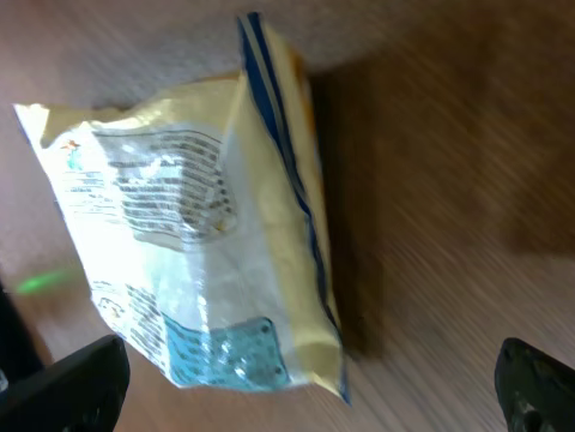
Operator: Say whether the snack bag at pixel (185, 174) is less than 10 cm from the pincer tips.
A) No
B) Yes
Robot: B
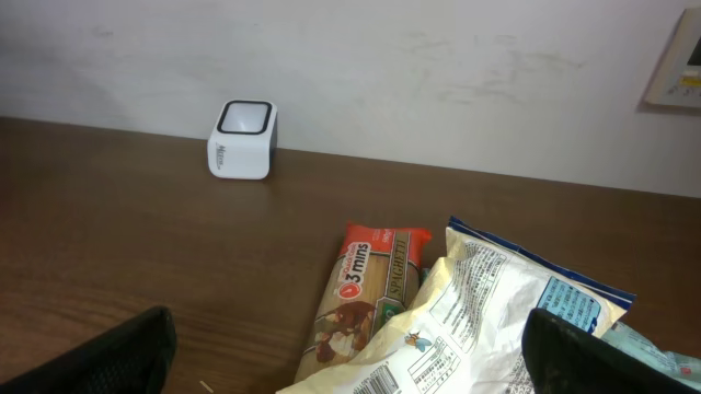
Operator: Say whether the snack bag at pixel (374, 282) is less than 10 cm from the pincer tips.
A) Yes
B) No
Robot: B
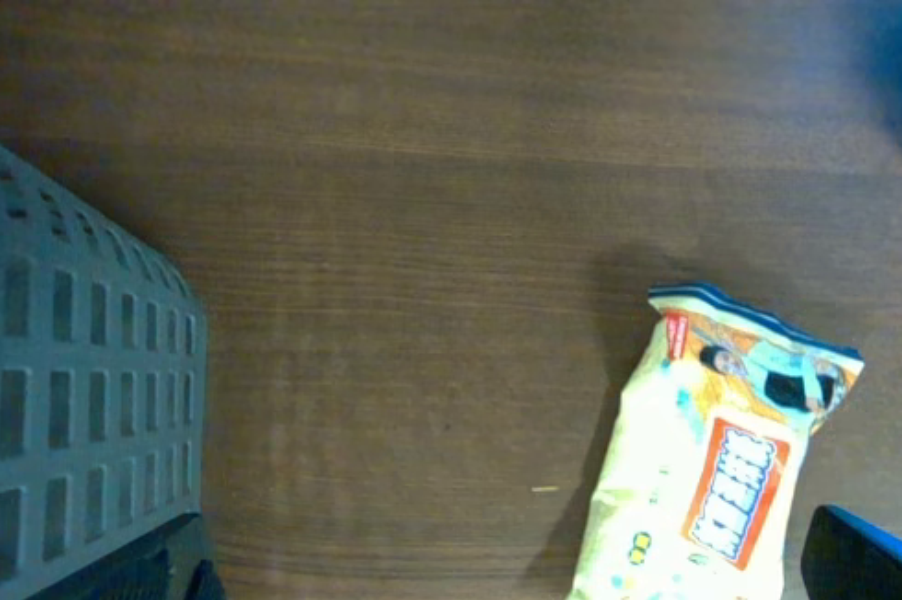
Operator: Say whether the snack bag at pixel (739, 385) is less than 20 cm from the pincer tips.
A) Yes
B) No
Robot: B
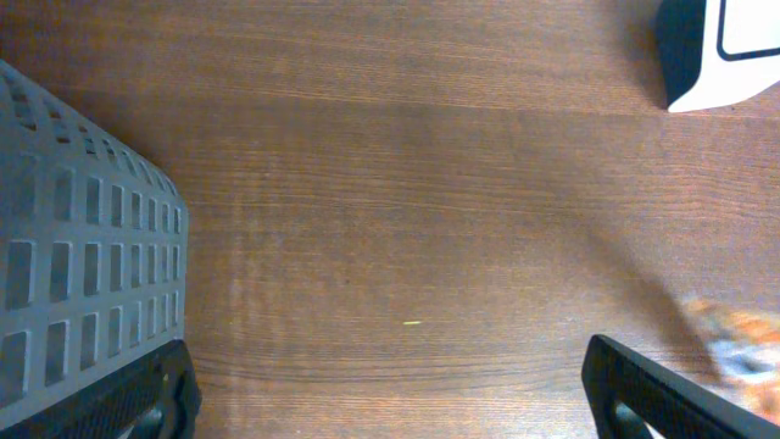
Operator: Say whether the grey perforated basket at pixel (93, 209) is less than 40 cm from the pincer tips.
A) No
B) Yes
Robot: B
